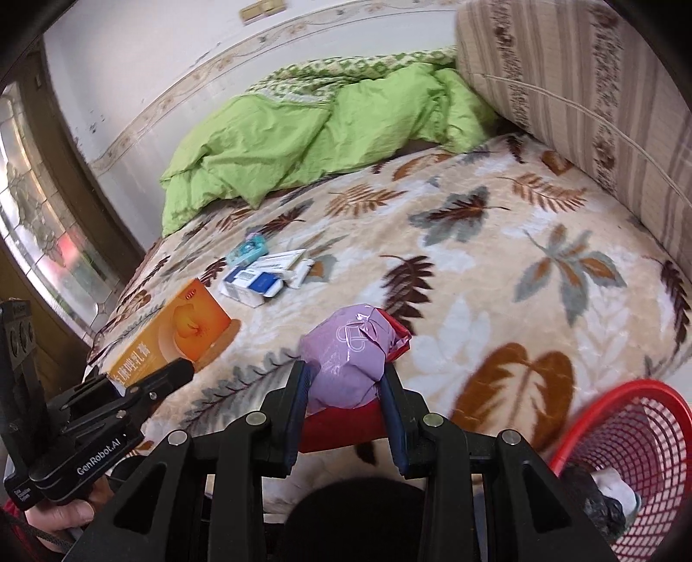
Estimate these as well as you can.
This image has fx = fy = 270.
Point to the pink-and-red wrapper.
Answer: (351, 354)
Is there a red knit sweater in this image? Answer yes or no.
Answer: no
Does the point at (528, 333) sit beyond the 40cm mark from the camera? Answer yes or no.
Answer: no
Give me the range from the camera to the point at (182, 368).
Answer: 14.6cm.
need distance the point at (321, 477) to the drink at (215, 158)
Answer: I can't see the drink here.
